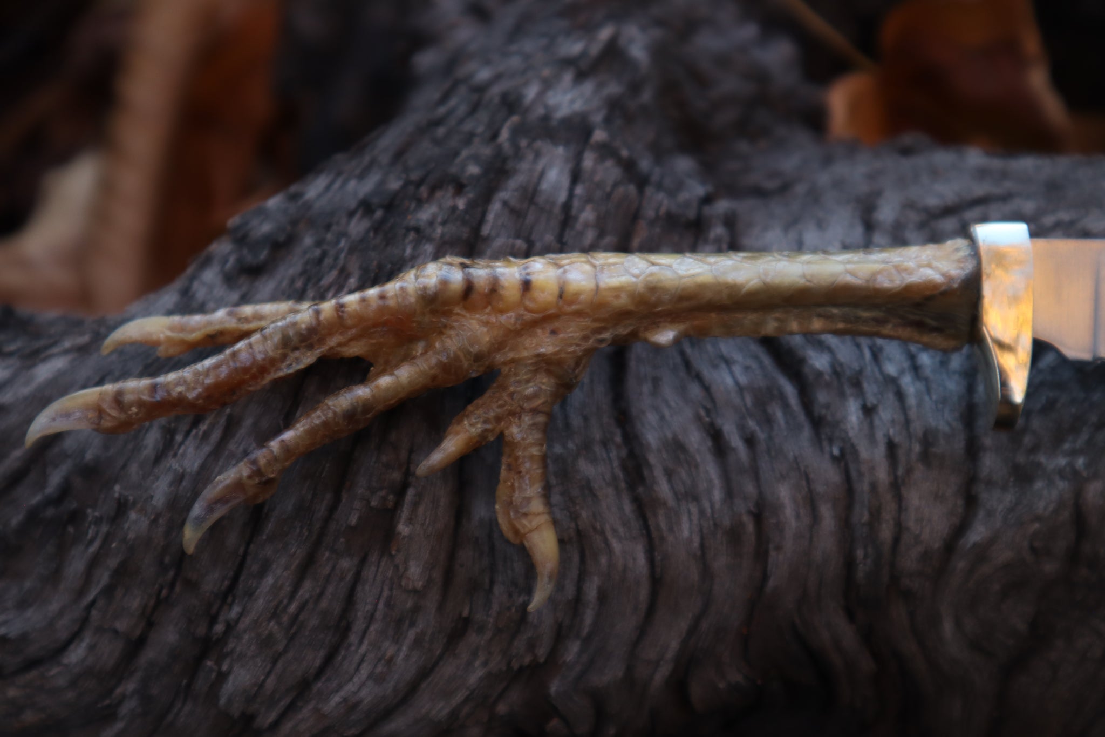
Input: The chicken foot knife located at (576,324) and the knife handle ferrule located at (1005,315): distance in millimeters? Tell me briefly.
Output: approx 67 millimetres
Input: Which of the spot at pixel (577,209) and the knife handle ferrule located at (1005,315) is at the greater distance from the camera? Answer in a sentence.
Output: That's the spot at pixel (577,209).
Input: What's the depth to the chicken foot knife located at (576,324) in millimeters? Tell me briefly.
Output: 164 millimetres, roughly.
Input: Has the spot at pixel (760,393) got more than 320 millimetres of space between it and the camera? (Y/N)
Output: N
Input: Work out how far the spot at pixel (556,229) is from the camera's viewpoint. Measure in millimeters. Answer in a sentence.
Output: It's roughly 188 millimetres from the lens.
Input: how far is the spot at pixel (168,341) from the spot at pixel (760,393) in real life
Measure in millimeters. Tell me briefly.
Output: About 101 millimetres, straight-line.
